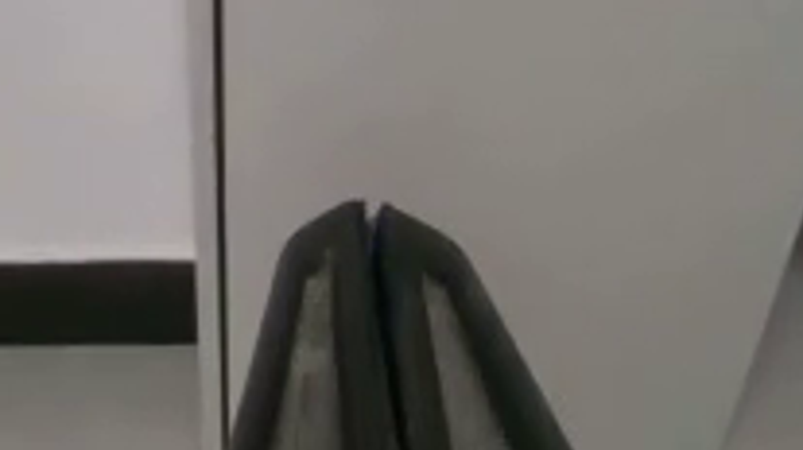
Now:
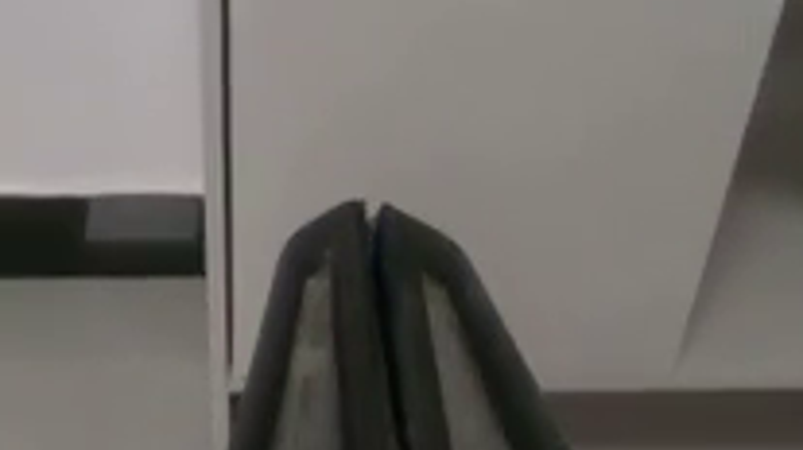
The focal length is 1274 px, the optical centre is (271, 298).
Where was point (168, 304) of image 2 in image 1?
[159, 374]
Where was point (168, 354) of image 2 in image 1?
[159, 429]
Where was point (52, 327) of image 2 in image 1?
[33, 405]
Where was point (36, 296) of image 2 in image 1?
[16, 370]
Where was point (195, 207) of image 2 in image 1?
[187, 272]
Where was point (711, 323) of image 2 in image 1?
[758, 417]
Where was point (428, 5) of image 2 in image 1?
[449, 101]
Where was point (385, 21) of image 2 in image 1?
[400, 118]
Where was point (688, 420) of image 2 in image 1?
out of view
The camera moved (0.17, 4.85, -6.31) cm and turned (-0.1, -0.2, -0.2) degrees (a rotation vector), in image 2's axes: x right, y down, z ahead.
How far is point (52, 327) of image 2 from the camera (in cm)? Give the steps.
Match in image 1: (33, 405)
Lens distortion: small
Corrected for the turn = (33, 405) rotated by (0.1, 0.2, 0.2) degrees = (37, 402)
Disparity in y = 402 - 327 = 75 px
Pixels from centre = 402 - 298 = 104 px
Depth = (focal length · move down - pixels from centre · move ahead) / disparity = (1274 · 4.85 - 104 · (-6.31)) / 75 = (6178.9 - (-656.24)) / 75 = 6835.14 / 75 = 91.1 cm
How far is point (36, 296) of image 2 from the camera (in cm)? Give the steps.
Match in image 1: (16, 370)
Lens distortion: small
Corrected for the turn = (16, 370) rotated by (0.1, 0.2, 0.2) degrees = (20, 367)
Disparity in y = 367 - 296 = 71 px
Pixels from centre = 367 - 298 = 69 px
Depth = (focal length · move down - pixels from centre · move ahead) / disparity = (1274 · 4.85 - 69 · (-6.31)) / 71 = (6178.9 - (-435.39)) / 71 = 6614.29 / 71 = 93.2 cm
